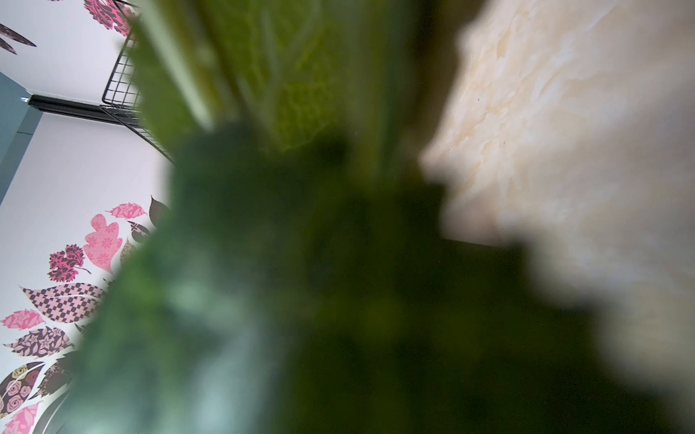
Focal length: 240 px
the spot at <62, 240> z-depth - 60.7 cm
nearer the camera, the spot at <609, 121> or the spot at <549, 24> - The spot at <609, 121>
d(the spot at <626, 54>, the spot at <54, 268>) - 97.8 cm
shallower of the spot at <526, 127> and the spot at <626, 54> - The spot at <626, 54>
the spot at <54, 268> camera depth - 59.2 cm
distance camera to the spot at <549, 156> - 14.6 cm
